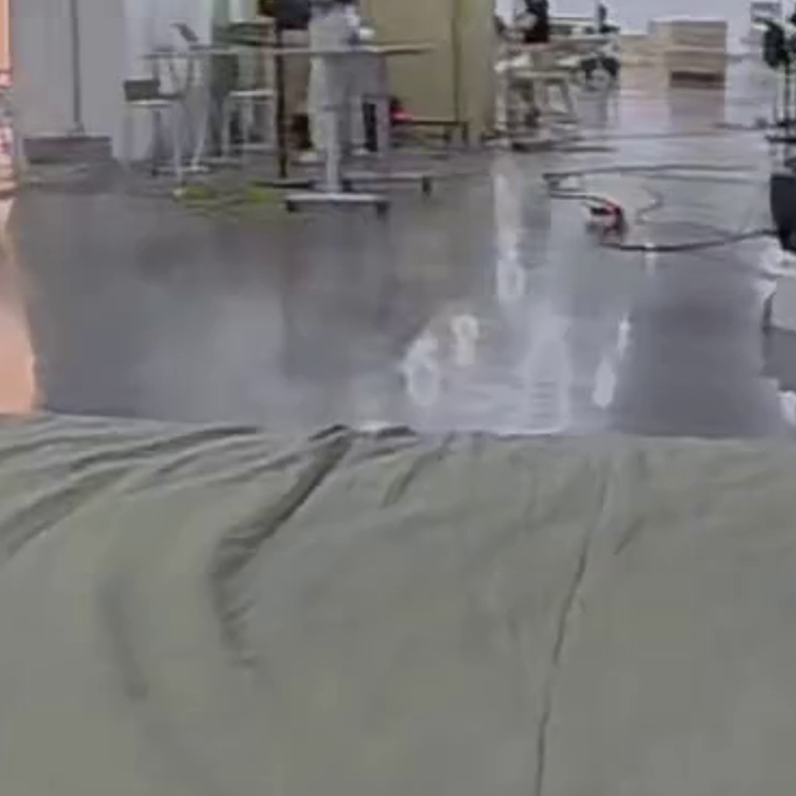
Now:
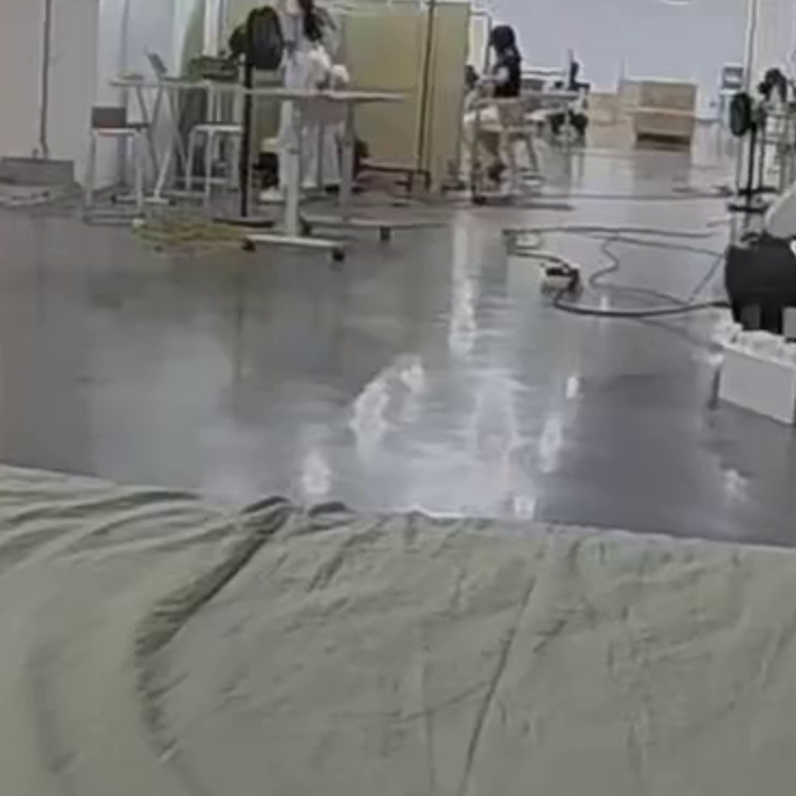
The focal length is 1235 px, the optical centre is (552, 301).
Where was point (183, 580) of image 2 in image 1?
[252, 508]
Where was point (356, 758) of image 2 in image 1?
[440, 663]
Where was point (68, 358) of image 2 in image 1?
[119, 329]
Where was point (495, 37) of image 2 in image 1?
out of view
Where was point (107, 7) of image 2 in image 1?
out of view
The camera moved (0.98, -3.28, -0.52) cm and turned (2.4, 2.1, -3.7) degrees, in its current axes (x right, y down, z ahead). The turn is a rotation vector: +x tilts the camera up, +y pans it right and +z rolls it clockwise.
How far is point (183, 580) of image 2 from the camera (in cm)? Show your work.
In image 1: (252, 508)
Lens distortion: too large to triangulate
Depth ~ 85.2 cm
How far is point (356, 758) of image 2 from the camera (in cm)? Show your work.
In image 1: (440, 663)
Lens distortion: too large to triangulate
Depth ~ 64.2 cm
